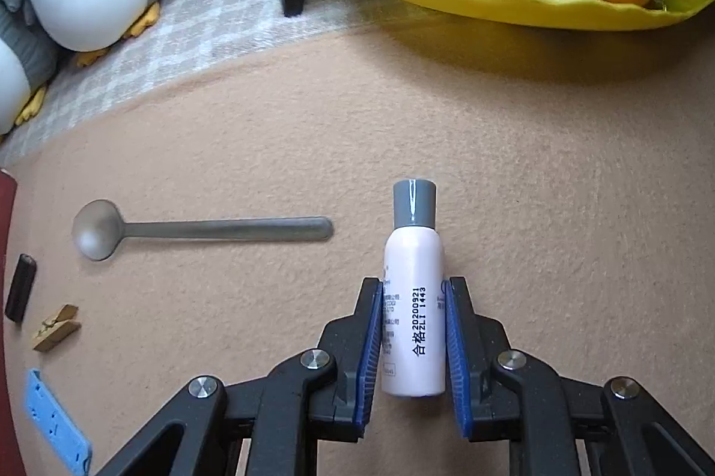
- The pale pink bottle near (411, 244) less wide than 0.03 m? Reply YES or NO.
- YES
- What's the distance between the metal spoon near (195, 229) and the pale pink bottle near (411, 244)? Reply in plain English.
- Straight line: 0.117 m.
- Hey, which is nearer the camera, the metal spoon near (195, 229) or the pale pink bottle near (411, 244)? Reply in plain English.
- That would be the pale pink bottle.
